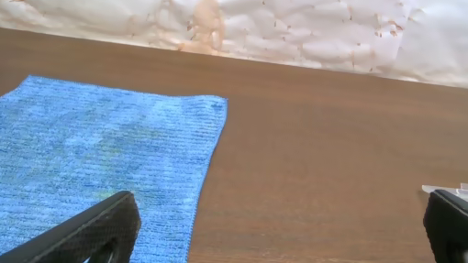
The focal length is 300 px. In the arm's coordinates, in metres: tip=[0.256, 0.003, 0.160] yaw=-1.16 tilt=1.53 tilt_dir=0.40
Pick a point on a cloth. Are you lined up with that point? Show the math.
Cloth: pixel (88, 140)
Where the gripper would land if lowered vertically: below the image
Offset right in the image ≈ -0.209 m
Offset up in the image ≈ 0.197 m
Image right, in the arm's axes = (cos(yaw), sin(yaw)) = (cos(-1.16), sin(-1.16)) = (0.399, -0.917)
Image up, in the arm's axes = (-sin(yaw), cos(yaw)) = (0.917, 0.399)
Move = offset right × image right + offset up × image up = -0.209 × (0.399, -0.917) + 0.197 × (0.917, 0.399) = (0.097, 0.270) m
Target = tip + move = (0.256, 0.003) + (0.097, 0.270) = (0.353, 0.273) m
Distance to move = √(0.097² + 0.270²) = 0.287 m
Lined up (within 0.02 m)? 0.287 ≥ 0.02, so no
